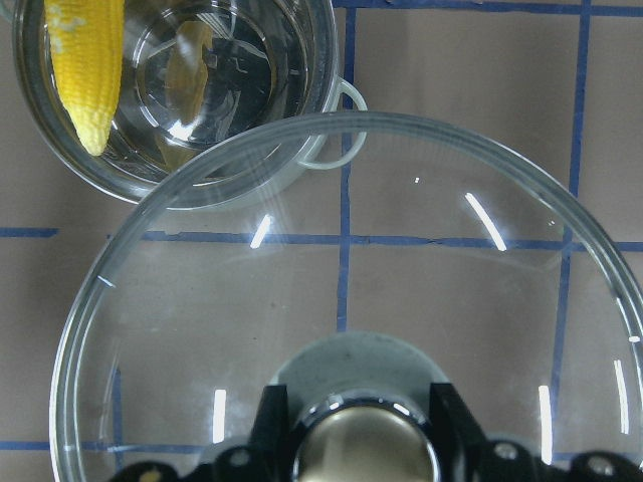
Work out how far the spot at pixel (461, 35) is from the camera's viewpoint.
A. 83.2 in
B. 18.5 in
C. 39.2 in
B
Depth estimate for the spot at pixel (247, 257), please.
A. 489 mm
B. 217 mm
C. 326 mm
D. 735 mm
A
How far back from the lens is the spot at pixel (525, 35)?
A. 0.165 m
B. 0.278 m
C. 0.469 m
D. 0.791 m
C
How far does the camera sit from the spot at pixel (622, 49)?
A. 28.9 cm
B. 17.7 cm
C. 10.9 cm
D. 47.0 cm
D
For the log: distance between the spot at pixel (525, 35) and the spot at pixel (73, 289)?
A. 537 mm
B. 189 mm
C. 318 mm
A
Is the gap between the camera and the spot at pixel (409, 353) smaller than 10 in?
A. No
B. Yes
B
